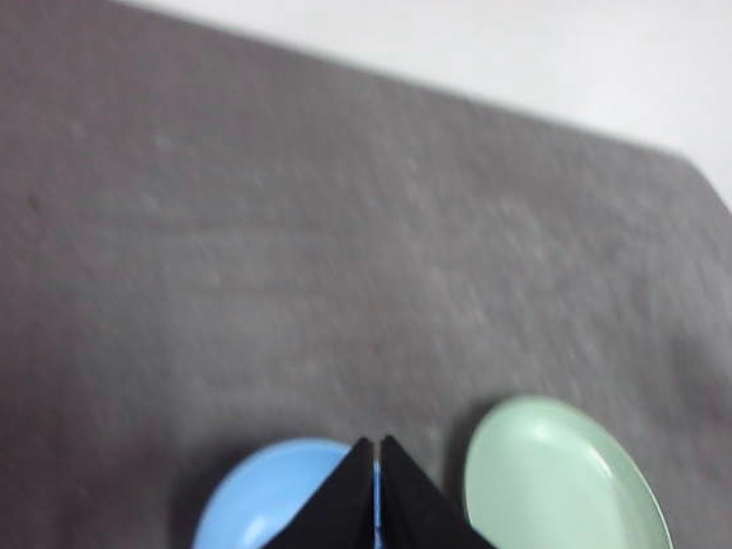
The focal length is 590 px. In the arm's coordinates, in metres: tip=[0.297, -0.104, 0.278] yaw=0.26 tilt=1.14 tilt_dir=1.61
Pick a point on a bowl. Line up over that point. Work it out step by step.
Bowl: at (258, 519)
Spot straight below the gripper: below the picture
Gap right in the picture ≈ 0.034 m
Gap up in the picture ≈ 0.084 m
Picture right, in the arm's axes = (cos(yaw), sin(yaw)) = (cos(0.26), sin(0.26)) = (0.966, 0.257)
Picture up, in the arm's axes = (-sin(yaw), cos(yaw)) = (-0.257, 0.966)
Move = gap right × picture right + gap up × picture up = 0.034 × (0.966, 0.257) + 0.084 × (-0.257, 0.966) = (0.011, 0.090) m
New position = tip + move = (0.297, -0.104) + (0.011, 0.090) = (0.308, -0.014) m
Distance to move = √(0.011² + 0.090²) = 0.091 m
Lined up to begin with (within 0.02 m)? 0.091 ≥ 0.02, so no
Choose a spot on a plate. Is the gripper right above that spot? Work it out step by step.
Plate: at (566, 506)
Spot straight below the gripper: below the picture
Gap right in the picture ≈ 0.287 m
Gap up in the picture ≈ 0.145 m
Picture right, in the arm's axes = (cos(yaw), sin(yaw)) = (cos(0.26), sin(0.26)) = (0.966, 0.257)
Picture up, in the arm's axes = (-sin(yaw), cos(yaw)) = (-0.257, 0.966)
Move = gap right × picture right + gap up × picture up = 0.287 × (0.966, 0.257) + 0.145 × (-0.257, 0.966) = (0.240, 0.214) m
New position = tip + move = (0.297, -0.104) + (0.240, 0.214) = (0.537, 0.110) m
Distance to move = √(0.240² + 0.214²) = 0.322 m
Lined up (within 0.02 m)? 0.322 ≥ 0.02, so no
